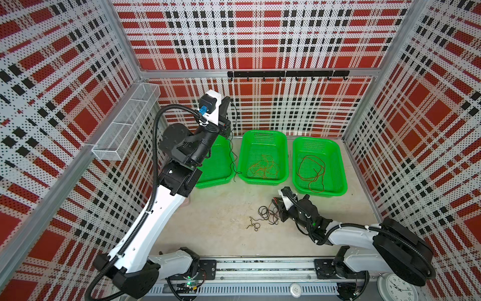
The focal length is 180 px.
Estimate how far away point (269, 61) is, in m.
0.886
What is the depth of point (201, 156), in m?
0.466
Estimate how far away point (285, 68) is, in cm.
90.8
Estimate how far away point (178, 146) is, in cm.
38.0
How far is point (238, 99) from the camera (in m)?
1.066
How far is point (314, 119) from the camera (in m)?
1.187
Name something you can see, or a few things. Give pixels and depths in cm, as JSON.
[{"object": "black hook rail", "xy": [248, 75], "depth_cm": 89.7}]
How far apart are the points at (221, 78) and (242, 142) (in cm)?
36.1
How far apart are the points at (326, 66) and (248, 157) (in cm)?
63.2
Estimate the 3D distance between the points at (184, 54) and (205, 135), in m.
0.609
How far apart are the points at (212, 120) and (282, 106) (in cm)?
72.6
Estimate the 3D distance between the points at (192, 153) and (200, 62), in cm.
65.0
